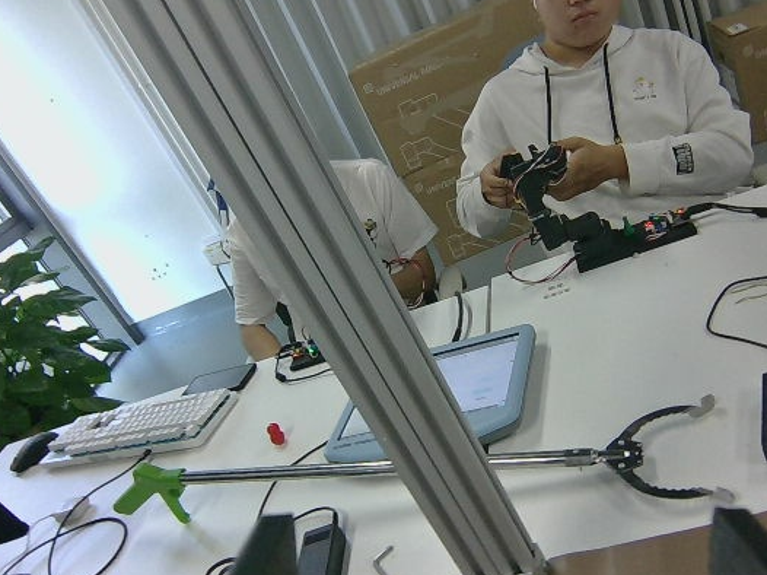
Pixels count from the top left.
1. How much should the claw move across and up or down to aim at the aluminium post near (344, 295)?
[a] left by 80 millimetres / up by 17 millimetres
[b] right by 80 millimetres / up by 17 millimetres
a
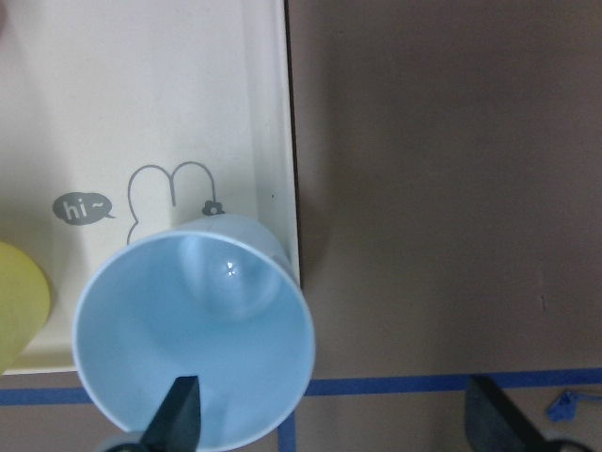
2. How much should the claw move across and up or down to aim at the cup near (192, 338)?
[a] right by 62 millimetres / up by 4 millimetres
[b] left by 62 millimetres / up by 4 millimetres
b
